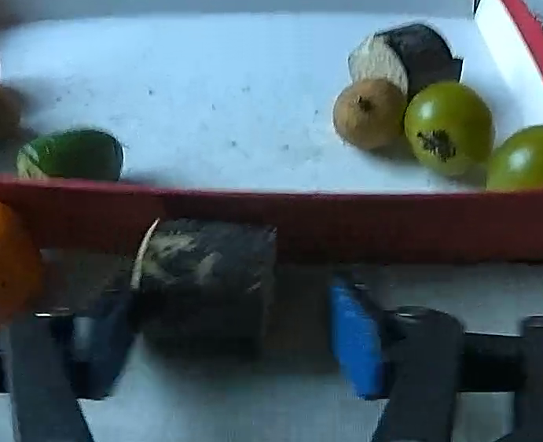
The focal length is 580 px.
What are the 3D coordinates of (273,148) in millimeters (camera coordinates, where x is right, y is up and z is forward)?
(1, 29, 232)

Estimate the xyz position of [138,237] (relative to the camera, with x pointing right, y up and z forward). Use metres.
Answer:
(-0.040, -0.005, 0.178)

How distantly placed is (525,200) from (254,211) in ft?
0.261

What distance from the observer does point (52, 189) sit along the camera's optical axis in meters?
0.164

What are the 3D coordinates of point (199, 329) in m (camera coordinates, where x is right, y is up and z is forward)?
(-0.016, -0.025, 0.134)

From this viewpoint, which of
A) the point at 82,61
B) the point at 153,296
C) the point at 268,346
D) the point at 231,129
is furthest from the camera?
the point at 82,61

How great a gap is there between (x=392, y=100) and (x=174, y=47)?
12.9 cm

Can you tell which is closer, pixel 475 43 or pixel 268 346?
pixel 268 346

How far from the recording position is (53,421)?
65 mm

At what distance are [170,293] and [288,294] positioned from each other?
55 millimetres

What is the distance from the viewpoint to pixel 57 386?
0.074m

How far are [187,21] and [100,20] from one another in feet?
0.174

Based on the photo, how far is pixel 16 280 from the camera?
0.514 ft

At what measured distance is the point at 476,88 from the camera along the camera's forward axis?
0.261 metres

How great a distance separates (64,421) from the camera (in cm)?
6.6

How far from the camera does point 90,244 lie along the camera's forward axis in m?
0.183

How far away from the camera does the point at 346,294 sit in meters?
0.115

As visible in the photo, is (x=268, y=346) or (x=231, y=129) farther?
(x=231, y=129)

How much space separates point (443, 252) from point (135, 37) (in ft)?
0.675

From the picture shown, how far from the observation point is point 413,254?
180 millimetres

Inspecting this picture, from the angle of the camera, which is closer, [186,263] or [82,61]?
[186,263]

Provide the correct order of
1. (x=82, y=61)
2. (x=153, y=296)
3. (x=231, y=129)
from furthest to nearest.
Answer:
1. (x=82, y=61)
2. (x=231, y=129)
3. (x=153, y=296)
